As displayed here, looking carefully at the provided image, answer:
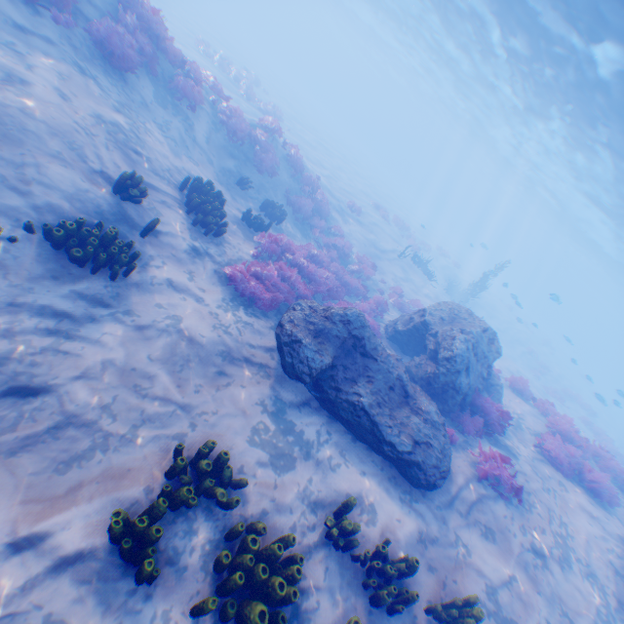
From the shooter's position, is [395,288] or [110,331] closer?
[110,331]

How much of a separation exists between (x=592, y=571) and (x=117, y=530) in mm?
10403

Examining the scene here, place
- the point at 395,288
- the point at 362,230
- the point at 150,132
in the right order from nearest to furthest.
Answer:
the point at 150,132
the point at 395,288
the point at 362,230

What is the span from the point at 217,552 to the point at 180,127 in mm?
12420

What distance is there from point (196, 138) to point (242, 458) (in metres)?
11.4

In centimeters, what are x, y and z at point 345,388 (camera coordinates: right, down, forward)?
(75, 170, 693)

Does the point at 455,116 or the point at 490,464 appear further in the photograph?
the point at 455,116

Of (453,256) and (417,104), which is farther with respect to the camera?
(417,104)

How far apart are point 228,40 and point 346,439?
163 feet

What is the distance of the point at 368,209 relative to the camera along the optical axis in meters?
25.7

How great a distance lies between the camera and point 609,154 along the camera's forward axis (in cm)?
2019

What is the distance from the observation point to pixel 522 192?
53.7 metres

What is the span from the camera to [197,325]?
6707 millimetres

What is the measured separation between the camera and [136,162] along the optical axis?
8.16m

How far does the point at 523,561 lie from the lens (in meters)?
6.65

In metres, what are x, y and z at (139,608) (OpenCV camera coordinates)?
(-1.93, 3.33, 3.50)

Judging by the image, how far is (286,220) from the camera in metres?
15.1

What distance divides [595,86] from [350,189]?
15.3 m

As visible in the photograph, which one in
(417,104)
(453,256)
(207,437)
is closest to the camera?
(207,437)

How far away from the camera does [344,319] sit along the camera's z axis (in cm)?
726

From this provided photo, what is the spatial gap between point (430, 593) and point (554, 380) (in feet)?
114

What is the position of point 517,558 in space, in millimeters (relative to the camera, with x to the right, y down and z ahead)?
(4355, 5224, 6621)

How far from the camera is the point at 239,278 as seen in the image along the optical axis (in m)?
8.30
